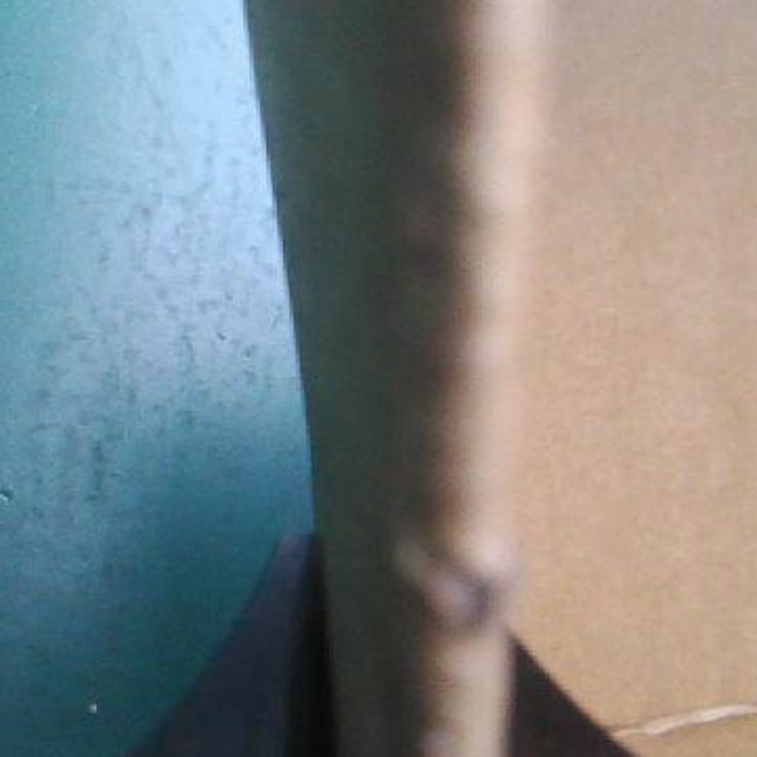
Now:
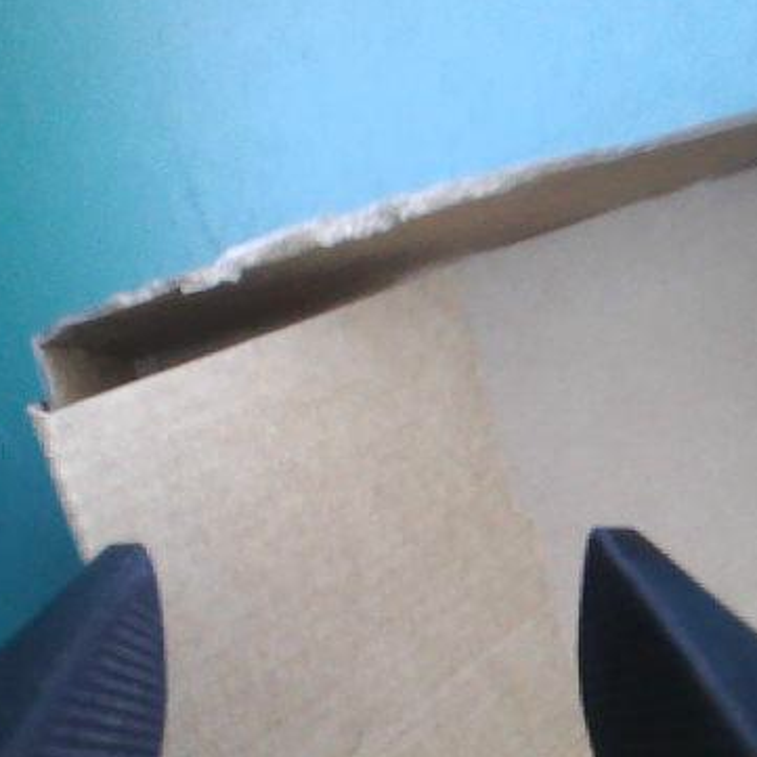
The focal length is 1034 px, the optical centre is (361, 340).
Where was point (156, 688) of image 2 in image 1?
on the gripper
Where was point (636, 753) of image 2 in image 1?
on the gripper
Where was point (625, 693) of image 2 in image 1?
on the gripper
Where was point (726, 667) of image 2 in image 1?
on the gripper
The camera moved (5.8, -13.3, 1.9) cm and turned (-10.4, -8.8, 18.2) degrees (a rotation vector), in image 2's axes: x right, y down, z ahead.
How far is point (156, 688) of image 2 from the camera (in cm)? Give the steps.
Same point in image 1: it moves with the camera, so can't triangulate
Depth by eye: about 11.2 cm
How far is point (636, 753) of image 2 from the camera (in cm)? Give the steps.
Same point in image 1: it moves with the camera, so can't triangulate
Depth by eye: about 10.0 cm
